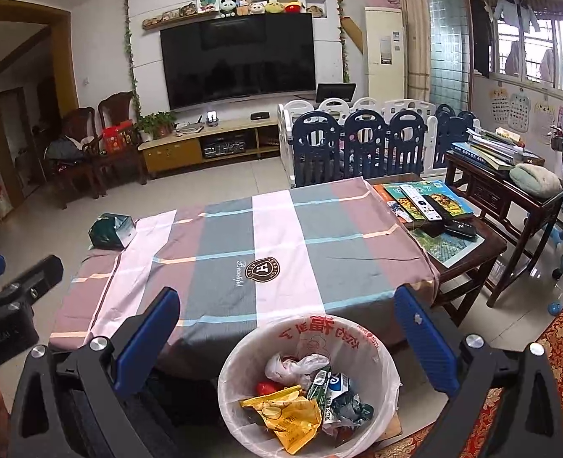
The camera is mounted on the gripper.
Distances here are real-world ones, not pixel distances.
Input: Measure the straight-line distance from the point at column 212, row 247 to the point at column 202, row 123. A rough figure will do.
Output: 237 cm
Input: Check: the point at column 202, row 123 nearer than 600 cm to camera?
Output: yes
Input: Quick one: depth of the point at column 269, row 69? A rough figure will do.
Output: 243 cm
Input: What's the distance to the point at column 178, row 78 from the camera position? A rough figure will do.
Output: 230 cm
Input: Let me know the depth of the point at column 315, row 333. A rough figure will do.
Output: 46 cm
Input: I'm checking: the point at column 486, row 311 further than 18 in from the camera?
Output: yes
